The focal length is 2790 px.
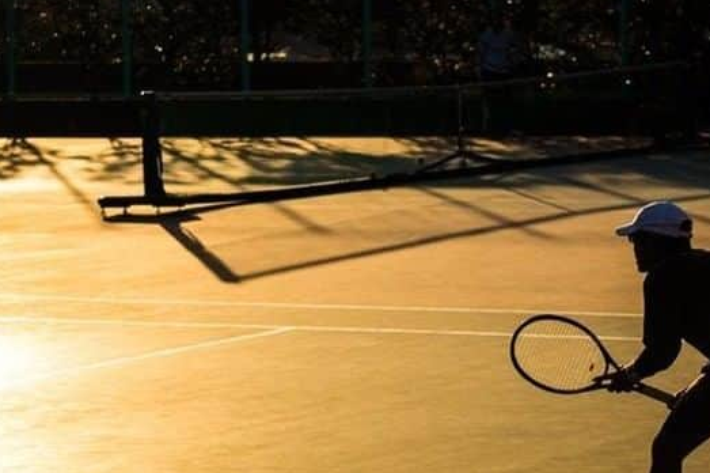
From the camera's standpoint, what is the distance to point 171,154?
42199 mm

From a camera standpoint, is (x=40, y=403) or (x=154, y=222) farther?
(x=154, y=222)

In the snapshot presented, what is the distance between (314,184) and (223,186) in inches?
62.2

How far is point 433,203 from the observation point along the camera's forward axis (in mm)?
32109

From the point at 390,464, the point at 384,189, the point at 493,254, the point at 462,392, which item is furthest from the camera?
the point at 384,189

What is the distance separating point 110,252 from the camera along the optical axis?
88.8 ft

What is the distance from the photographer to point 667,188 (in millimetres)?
33121

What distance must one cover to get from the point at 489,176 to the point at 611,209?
18.3 ft

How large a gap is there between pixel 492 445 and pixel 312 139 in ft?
99.9

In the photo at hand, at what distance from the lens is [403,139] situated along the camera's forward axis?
45.2 m

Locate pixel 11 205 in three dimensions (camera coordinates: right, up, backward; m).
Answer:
(-4.04, 0.36, -32.98)

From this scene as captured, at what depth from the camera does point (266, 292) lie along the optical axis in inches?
920

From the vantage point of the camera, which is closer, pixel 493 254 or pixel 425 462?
pixel 425 462

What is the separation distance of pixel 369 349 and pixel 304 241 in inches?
327

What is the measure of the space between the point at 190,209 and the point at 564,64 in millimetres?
15882

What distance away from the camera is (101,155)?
4248 centimetres

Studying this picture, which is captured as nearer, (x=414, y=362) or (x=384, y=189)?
(x=414, y=362)

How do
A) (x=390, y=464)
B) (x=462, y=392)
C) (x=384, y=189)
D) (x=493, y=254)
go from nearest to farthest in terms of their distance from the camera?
1. (x=390, y=464)
2. (x=462, y=392)
3. (x=493, y=254)
4. (x=384, y=189)

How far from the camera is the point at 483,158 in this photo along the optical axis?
38641mm

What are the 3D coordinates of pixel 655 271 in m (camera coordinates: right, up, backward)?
(1.23, -0.14, -11.36)

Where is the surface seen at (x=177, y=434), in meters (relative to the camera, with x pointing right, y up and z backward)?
(-1.02, -1.13, -15.94)

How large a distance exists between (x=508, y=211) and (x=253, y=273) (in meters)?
6.45

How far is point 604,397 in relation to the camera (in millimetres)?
17016
